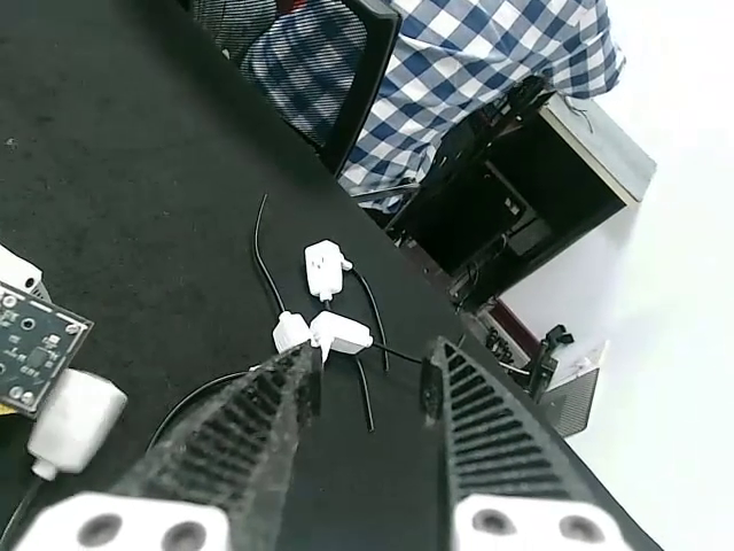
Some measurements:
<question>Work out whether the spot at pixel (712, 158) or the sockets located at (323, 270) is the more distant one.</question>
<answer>the spot at pixel (712, 158)</answer>
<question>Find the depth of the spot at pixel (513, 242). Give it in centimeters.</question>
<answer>163.9 centimeters</answer>
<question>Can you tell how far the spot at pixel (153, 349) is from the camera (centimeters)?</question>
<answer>37.1 centimeters</answer>
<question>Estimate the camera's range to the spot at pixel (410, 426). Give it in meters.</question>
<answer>0.456 meters</answer>
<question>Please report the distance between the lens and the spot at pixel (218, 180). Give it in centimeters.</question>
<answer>50.6 centimeters</answer>
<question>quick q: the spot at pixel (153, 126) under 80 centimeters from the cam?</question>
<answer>yes</answer>
